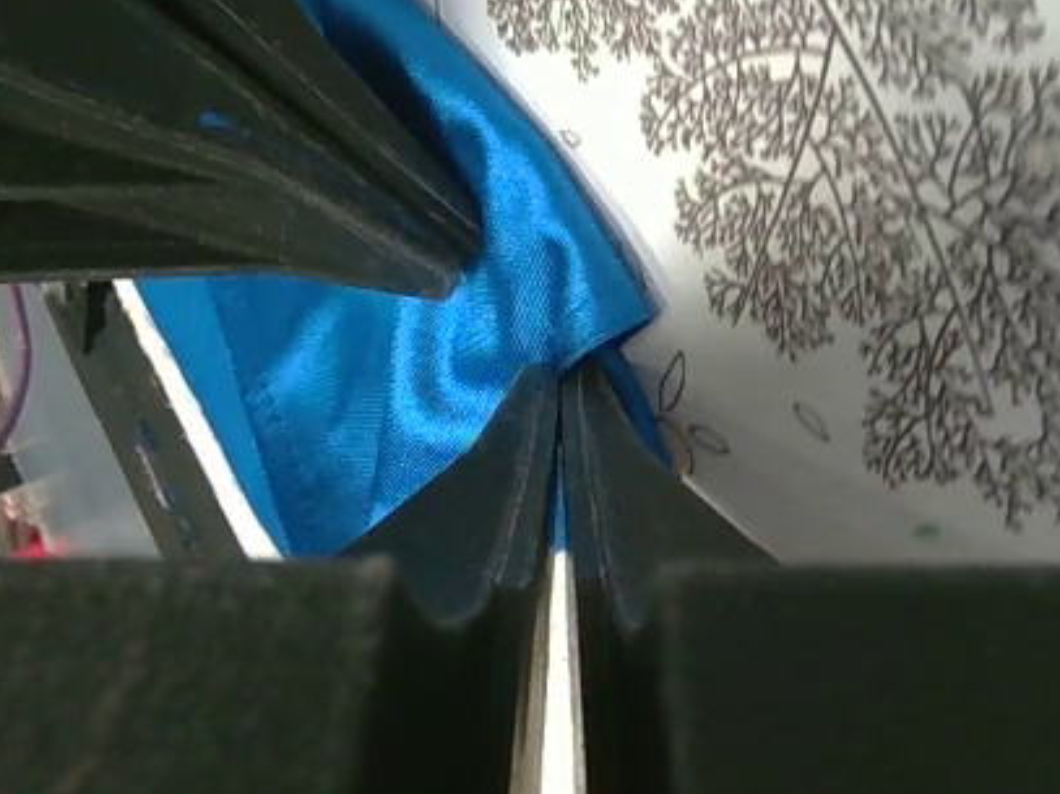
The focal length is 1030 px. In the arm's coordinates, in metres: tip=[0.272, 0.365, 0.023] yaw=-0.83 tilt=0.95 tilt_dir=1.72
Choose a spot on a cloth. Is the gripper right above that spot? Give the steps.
Cloth: at (342, 394)
Spot straight below the gripper: (561, 387)
Error right in the image ≈ -0.058 m
Error up in the image ≈ -0.025 m
Image right, in the arm's axes = (cos(yaw), sin(yaw)) = (cos(-0.83), sin(-0.83)) = (0.675, -0.738)
Image up, in the arm's axes = (-sin(yaw), cos(yaw)) = (0.738, 0.675)
Move = error right * image right + error up * image up = -0.058 * (0.675, -0.738) + (-0.025) * (0.738, 0.675) = (-0.058, 0.026) m
Goal = tip + move = (0.272, 0.365) + (-0.058, 0.026) = (0.214, 0.391) m
Length of the move = sqrt((-0.058)^2 + 0.026^2) = 0.064 m
Lined up (within 0.02 m)? 0.064 >= 0.02, so no
